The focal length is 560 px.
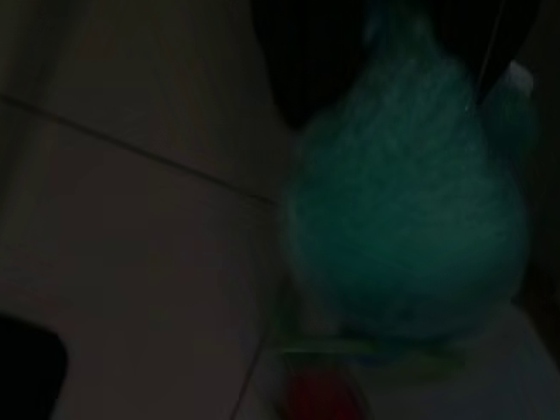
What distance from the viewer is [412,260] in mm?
88

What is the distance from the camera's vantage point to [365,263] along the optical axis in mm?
90

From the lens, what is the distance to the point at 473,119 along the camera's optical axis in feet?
0.28

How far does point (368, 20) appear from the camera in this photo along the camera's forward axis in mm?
80

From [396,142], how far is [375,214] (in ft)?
0.04

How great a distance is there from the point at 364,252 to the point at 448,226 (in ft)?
0.05

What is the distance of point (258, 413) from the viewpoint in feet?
2.40

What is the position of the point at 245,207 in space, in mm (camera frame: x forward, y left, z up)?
(690, 41, 3)

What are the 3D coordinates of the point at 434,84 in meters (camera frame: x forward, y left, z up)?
(0.083, -0.023, 0.019)

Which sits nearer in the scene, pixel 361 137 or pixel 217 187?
pixel 361 137

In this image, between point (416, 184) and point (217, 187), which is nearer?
point (416, 184)

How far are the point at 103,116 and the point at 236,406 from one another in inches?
15.59

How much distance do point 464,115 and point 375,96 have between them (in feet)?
0.05

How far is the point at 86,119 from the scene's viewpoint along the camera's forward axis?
0.67 meters

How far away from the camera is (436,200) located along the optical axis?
0.09 metres

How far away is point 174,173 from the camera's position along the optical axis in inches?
26.88

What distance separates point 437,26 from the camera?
8.1cm

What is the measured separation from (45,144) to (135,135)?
10.2 cm

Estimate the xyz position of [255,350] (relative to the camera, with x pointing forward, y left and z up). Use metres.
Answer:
(0.718, 0.031, -0.179)
